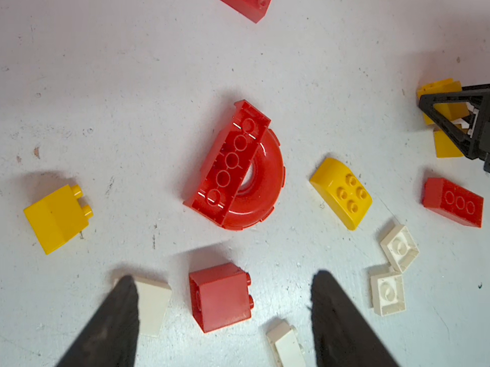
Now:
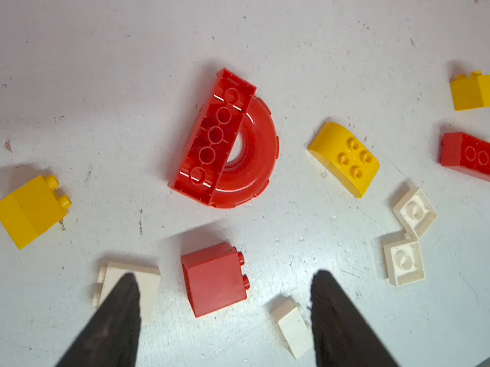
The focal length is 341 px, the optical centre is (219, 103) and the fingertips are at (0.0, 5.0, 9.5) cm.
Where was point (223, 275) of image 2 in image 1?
[231, 293]
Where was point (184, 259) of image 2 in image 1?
[193, 276]
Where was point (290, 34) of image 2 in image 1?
[300, 73]
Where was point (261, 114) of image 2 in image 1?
[272, 144]
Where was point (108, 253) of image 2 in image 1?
[121, 265]
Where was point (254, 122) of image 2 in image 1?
[266, 151]
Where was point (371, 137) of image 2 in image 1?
[364, 175]
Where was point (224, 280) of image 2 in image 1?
[232, 298]
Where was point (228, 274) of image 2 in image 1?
[236, 293]
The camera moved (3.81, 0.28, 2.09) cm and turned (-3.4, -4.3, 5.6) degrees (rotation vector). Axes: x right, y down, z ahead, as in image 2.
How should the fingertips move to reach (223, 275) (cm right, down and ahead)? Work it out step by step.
In image 1: (231, 293)
Lens distortion: small
With the camera's turn undone = (231, 293) rotated by (3.4, 4.3, -5.6) degrees = (273, 265)
Shift in x = 273 - 223 = 50 px
Pixels from centre = 273 - 219 = 54 px
Depth = (focal length × move right - pixels from centre × move ahead) / shift = (341 × 3.81 - 54 × 2.09) / 50 = (1299.21 - 112.86) / 50 = 1186.35 / 50 = 23.7 cm
Right of the camera ≈ 0.2 cm
Down from the camera ≈ 11.3 cm
From the fingertips = (right, down, depth) - fingertips = (0.2, 11.3, 23.7) - (0.0, 5.0, 9.5) = (0.2, 6.3, 14.2) cm
Between the fingers? no
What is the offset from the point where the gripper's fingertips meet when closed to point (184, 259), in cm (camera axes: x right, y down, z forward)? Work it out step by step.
In image 1: (193, 276)
Lens distortion: small
With the camera's turn undone = (193, 276) rotated by (3.4, 4.3, -5.6) degrees = (235, 252)
Shift in x = 235 - 184 = 51 px
Pixels from centre = 235 - 219 = 16 px
Depth = (focal length × move right - pixels from centre × move ahead) / shift = (341 × 3.81 - 16 × 2.09) / 51 = (1299.21 - 33.44) / 51 = 1265.77 / 51 = 24.8 cm
Right of the camera ≈ -2.6 cm
Down from the camera ≈ 10.7 cm
From the fingertips = (right, down, depth) - fingertips = (-2.6, 10.7, 24.8) - (0.0, 5.0, 9.5) = (-2.6, 5.7, 15.3) cm
Between the fingers? no
